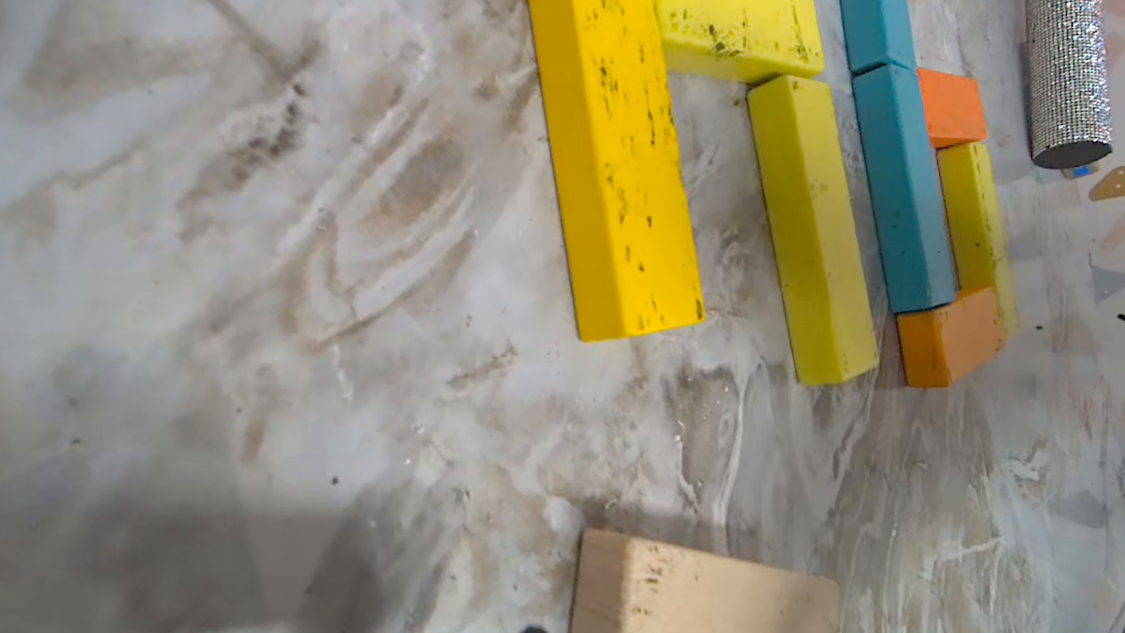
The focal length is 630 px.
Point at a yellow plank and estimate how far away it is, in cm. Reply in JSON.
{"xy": [793, 102], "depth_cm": 19.2}
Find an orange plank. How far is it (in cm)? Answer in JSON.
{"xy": [948, 95], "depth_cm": 28.8}
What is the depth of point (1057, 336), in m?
0.416
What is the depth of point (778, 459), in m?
0.189
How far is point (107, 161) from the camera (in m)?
0.089
